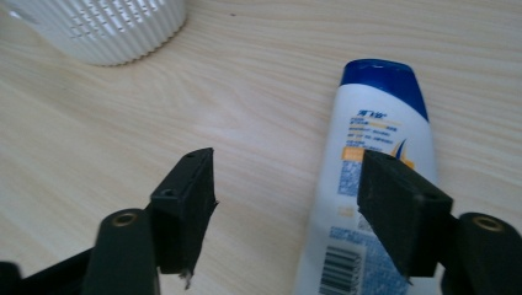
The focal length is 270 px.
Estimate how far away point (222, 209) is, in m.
0.166
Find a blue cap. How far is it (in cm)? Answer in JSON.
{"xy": [387, 75], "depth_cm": 15.1}
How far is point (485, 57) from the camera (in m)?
0.188
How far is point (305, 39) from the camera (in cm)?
22.1
